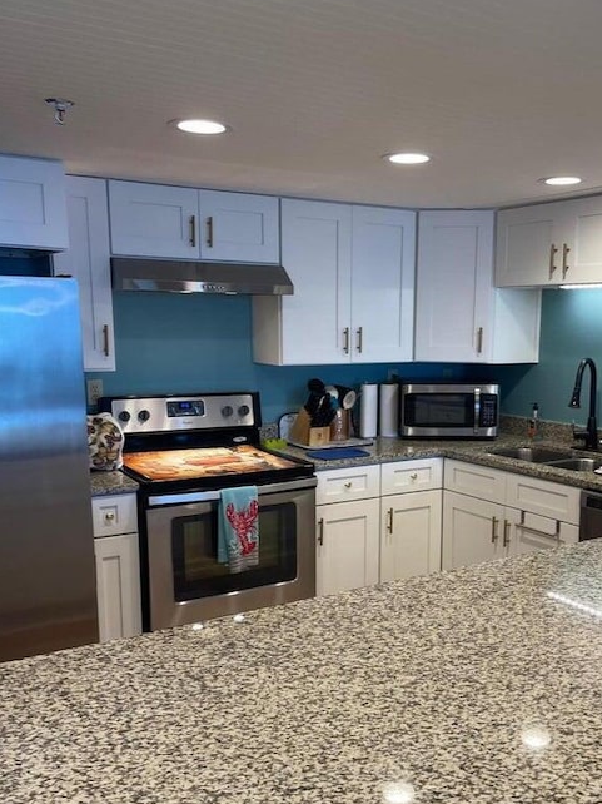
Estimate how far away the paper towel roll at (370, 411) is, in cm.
414.5
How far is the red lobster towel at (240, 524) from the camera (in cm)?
320.7
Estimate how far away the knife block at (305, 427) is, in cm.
393.9
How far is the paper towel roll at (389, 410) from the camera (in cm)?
418.0
